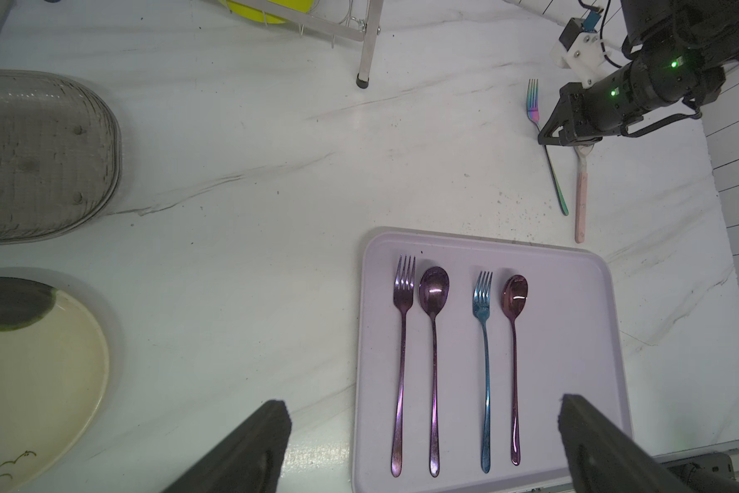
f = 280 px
### How far away does the tray at x=566, y=325 sit from the point where this was shot?
approximately 0.401 meters

### Estimate how far the blue fork at x=486, y=276 sits to the left or right of the gripper tips.
right by 0.105 meters

### Give the horizontal offset in the image from the fingertips to the tray at x=566, y=325.
right by 0.229 meters

### How far ahead of the fingertips is the blue fork at x=486, y=276, measured along the gripper's pointing direction?
approximately 0.251 meters

